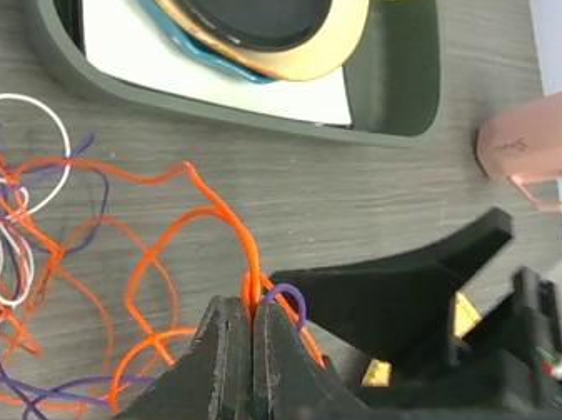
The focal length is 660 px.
[request] I want to know how far pixel (60, 65) is from the camera. (Unit: cm)
[reply] The camera is 35.9 cm from pixel (60, 65).
[request] I want to know how far pixel (207, 154) is from the camera. (Unit: cm)
[reply] The camera is 46.4 cm from pixel (207, 154).
[request] I want to know how far pixel (259, 344) is from the camera. (Unit: cm)
[reply] The camera is 11.1 cm from pixel (259, 344).
